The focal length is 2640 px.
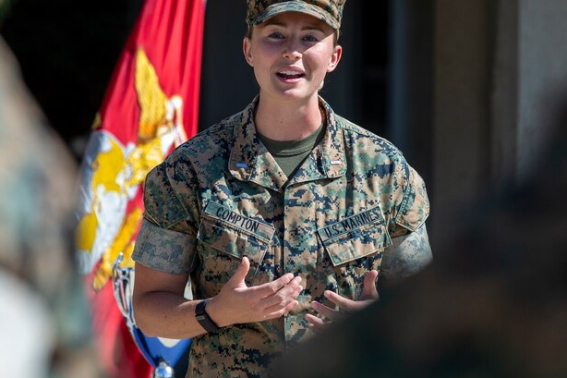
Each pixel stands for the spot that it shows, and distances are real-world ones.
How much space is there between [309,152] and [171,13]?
3.60 m

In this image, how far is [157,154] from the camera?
32.0 feet

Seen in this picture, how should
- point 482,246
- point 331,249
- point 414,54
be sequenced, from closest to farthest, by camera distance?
point 482,246, point 331,249, point 414,54

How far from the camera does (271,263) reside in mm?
6523

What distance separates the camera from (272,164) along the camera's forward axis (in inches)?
266

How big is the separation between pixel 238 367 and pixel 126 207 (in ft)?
10.2

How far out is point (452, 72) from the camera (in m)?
14.6

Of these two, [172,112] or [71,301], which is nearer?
[71,301]

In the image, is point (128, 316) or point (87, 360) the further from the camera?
point (128, 316)

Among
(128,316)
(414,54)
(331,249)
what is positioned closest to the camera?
(331,249)

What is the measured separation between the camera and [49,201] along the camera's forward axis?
1.97 m

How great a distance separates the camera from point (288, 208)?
6.62 m

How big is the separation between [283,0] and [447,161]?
7.97 metres

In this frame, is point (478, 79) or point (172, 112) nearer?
point (172, 112)

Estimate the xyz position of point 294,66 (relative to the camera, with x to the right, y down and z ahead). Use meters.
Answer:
(0.03, -0.32, 6.86)

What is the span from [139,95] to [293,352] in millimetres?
7781

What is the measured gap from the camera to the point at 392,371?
1871 mm

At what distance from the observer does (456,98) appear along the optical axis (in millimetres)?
14608

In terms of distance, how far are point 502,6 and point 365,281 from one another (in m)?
7.51

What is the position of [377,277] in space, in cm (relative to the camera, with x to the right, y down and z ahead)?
(24, 22, 661)

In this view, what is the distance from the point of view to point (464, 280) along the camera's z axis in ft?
6.09

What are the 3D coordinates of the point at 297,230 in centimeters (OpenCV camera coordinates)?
(4, 10, 657)

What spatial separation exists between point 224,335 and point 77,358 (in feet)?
14.7
